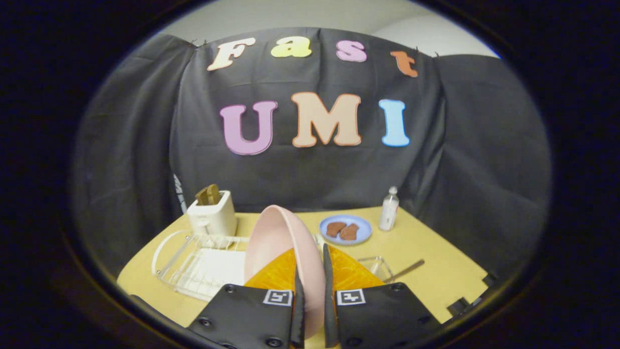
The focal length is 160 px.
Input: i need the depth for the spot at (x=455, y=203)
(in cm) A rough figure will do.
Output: Roughly 66 centimeters.
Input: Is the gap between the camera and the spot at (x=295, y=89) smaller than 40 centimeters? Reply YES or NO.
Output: NO
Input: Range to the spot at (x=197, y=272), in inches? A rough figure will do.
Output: Depth: 11 inches.
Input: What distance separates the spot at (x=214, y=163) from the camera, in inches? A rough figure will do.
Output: Estimated at 29 inches.
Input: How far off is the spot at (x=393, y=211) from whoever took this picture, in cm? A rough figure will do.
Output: It's 51 centimeters away.
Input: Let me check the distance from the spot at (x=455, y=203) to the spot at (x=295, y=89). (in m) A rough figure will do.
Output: Straight line: 1.13 meters.
